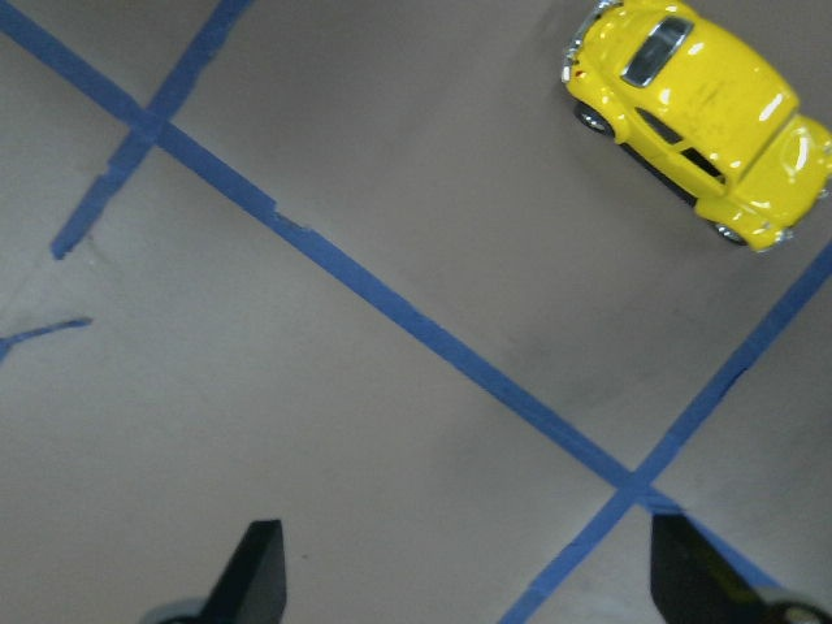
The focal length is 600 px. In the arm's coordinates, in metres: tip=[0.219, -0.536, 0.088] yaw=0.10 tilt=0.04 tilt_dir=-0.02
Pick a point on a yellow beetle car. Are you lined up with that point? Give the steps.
Yellow beetle car: at (659, 81)
Going straight down, the gripper lands at: (438, 423)
Gap right in the picture ≈ 0.074 m
Gap up in the picture ≈ 0.128 m
Picture right, in the arm's axes = (cos(yaw), sin(yaw)) = (cos(0.10), sin(0.10)) = (0.995, 0.100)
Picture up, in the arm's axes = (-sin(yaw), cos(yaw)) = (-0.100, 0.995)
Move = gap right × picture right + gap up × picture up = 0.074 × (0.995, 0.100) + 0.128 × (-0.100, 0.995) = (0.061, 0.135) m
New position = tip + move = (0.219, -0.536) + (0.061, 0.135) = (0.280, -0.401) m
Distance to move = √(0.061² + 0.135²) = 0.148 m
Lined up (within 0.02 m)? 0.148 ≥ 0.02, so no
